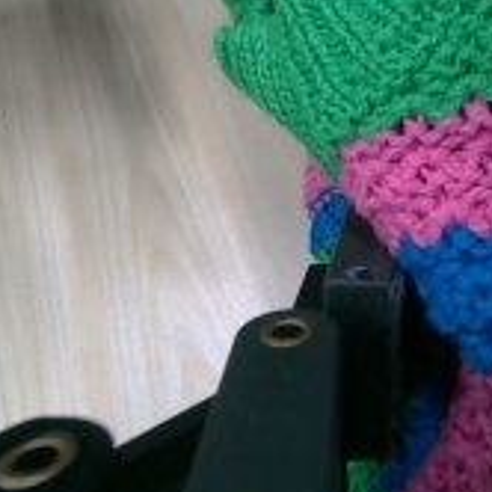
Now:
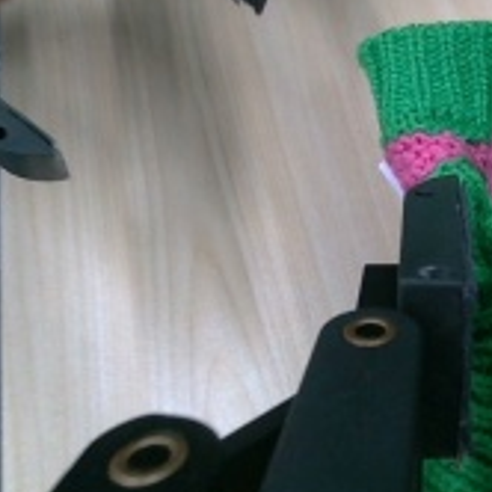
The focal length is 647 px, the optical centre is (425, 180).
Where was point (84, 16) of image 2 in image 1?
[24, 3]
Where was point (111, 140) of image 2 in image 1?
[55, 98]
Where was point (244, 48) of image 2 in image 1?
[165, 3]
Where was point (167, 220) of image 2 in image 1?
[107, 152]
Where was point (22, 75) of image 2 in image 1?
out of view
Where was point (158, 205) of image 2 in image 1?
[99, 142]
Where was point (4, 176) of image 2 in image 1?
out of view
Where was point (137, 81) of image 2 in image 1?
[74, 46]
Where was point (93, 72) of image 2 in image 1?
[36, 47]
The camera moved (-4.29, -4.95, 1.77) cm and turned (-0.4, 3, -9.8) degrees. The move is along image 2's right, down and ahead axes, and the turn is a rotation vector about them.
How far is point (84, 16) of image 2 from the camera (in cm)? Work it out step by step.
In image 1: (24, 3)
Lens distortion: small
Corrected for the turn = (24, 3) rotated by (0.4, -3, 9.8) degrees = (13, -79)
Shift in y = -79 - 16 = -95 px
Pixels from centre = -79 - 180 = -259 px
Depth = (focal length × move down - pixels from centre × move ahead) / shift = (647 × (-4.95) - (-259) × 1.77) / (-95) = (-3202.65 - (-458.43)) / (-95) = -2744.22 / (-95) = 28.9 cm
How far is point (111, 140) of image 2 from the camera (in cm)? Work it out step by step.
In image 1: (55, 98)
Lens distortion: small
Corrected for the turn = (55, 98) rotated by (0.4, -3, 9.8) degrees = (29, 24)
Shift in y = 24 - 140 = -116 px
Pixels from centre = 24 - 180 = -156 px
Depth = (focal length × move down - pixels from centre × move ahead) / shift = (647 × (-4.95) - (-156) × 1.77) / (-116) = (-3202.65 - (-276.12)) / (-116) = -2926.53 / (-116) = 25.2 cm
